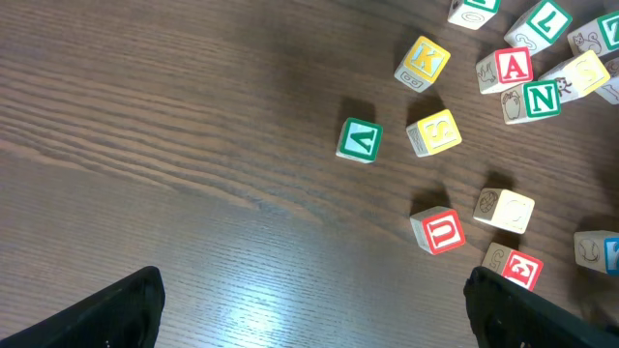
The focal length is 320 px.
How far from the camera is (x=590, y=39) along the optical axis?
27.3 cm

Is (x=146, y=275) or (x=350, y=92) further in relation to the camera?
(x=350, y=92)

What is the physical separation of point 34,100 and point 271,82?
21.6cm

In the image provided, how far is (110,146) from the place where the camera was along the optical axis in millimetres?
283

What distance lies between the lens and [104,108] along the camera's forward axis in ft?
0.93

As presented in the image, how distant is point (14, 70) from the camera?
283mm

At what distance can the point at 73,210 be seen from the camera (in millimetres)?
282

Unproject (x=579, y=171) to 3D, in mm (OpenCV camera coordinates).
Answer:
(251, -3, 291)

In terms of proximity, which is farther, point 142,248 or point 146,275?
point 142,248

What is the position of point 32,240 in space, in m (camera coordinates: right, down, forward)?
(-0.253, 0.059, 0.280)

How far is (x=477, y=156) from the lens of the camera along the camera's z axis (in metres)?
0.29

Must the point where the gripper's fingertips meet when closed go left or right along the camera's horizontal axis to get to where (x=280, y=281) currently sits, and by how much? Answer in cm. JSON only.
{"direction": "left", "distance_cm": 2.8}

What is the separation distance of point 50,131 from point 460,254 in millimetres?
391

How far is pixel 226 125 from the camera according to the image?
0.937 ft

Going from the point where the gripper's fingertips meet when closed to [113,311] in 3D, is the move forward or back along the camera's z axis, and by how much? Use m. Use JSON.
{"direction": "back", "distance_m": 0.021}

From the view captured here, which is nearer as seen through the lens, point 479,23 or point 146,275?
point 146,275

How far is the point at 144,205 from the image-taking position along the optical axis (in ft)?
0.93

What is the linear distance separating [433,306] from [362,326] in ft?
0.22

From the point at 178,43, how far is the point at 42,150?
6.18 inches

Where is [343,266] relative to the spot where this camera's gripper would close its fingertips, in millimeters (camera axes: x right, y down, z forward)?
(30, 49, 190)

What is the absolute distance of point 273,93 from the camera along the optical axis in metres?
0.29

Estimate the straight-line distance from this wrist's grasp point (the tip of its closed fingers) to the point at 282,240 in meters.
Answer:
0.19

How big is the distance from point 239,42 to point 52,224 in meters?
0.24

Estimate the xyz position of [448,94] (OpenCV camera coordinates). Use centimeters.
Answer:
(12.6, -7.5, 29.0)

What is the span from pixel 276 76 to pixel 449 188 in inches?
7.46
